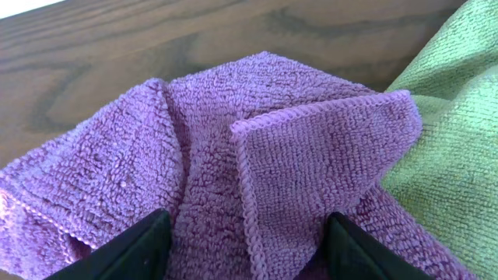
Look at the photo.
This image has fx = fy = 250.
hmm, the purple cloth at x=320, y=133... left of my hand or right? Easy: right.
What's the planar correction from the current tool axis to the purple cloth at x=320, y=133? Go 26 mm right and 37 mm up.
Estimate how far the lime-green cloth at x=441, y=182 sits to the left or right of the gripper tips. Close to 72 mm right.
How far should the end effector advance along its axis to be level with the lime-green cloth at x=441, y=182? 6 mm ahead.
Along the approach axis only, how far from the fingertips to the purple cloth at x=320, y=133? 9 mm more.
